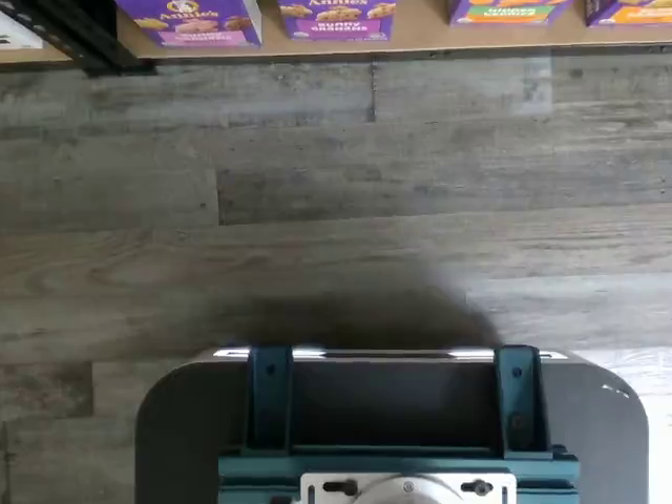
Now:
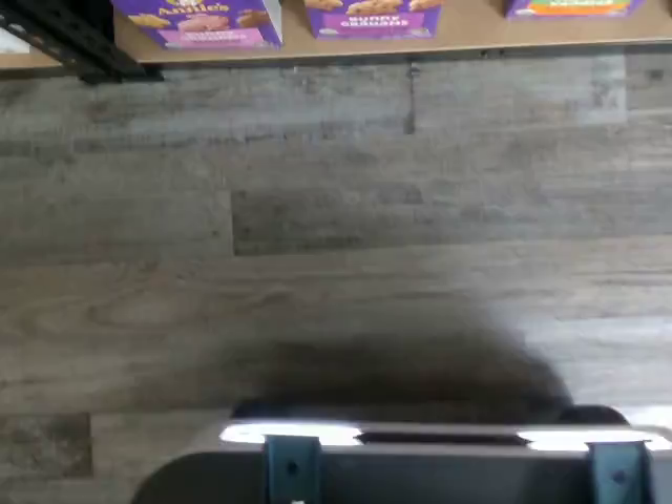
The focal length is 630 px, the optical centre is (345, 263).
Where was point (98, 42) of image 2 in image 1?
[106, 40]
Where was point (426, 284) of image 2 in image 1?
[384, 249]
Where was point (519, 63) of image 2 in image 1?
[462, 63]
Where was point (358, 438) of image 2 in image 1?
[322, 355]
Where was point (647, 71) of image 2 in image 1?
[569, 71]
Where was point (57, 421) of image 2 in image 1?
[63, 369]
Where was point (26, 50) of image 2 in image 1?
[40, 46]
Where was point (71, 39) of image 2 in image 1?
[83, 36]
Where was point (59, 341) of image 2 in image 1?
[65, 299]
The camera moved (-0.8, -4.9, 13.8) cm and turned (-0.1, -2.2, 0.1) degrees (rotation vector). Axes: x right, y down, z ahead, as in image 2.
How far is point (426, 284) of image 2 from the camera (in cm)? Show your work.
Match in image 1: (384, 249)
Lens distortion: small
With the camera's turn undone = (384, 249) rotated by (0.1, 2.2, -0.1) degrees = (408, 248)
Parallax in y = 248 − 284 = -36 px
Pixels from centre = 248 − 263 = -15 px
Depth = (focal length × move down − pixels from centre × move ahead) / parallax = (630 × (-4.9) − (-15) × 13.8) / (-36) = (-3087 − (-207)) / (-36) = -2880 / (-36) = 80.0 cm
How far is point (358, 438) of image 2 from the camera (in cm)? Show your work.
Match in image 1: (322, 355)
Lens distortion: small
With the camera's turn undone = (322, 355) rotated by (0.1, 2.2, -0.1) degrees = (346, 354)
Parallax in y = 354 − 438 = -84 px
Pixels from centre = 354 − 263 = 91 px
Depth = (focal length × move down − pixels from centre × move ahead) / parallax = (630 × (-4.9) − 91 × 13.8) / (-84) = (-3087 − 1255.8) / (-84) = -4342.8 / (-84) = 51.7 cm
